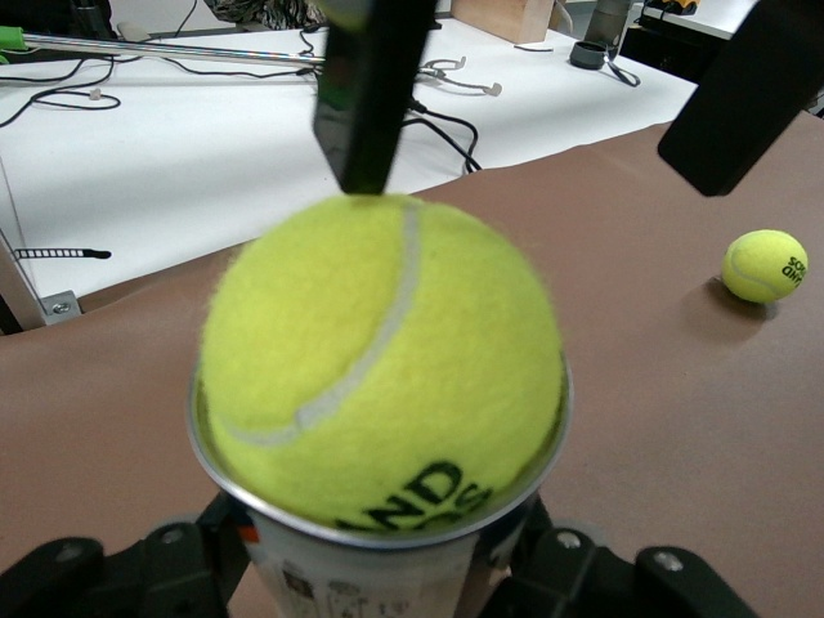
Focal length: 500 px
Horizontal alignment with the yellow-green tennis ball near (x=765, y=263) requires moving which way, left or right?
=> Right.
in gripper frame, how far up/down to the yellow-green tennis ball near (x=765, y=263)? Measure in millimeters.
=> Up 83 millimeters.
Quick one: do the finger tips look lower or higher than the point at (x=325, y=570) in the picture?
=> Higher.
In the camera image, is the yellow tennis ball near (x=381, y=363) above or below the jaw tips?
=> Above.
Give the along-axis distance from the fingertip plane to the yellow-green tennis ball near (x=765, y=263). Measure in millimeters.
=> 279 millimeters.
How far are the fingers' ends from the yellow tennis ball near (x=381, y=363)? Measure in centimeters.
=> 9.8 centimeters.
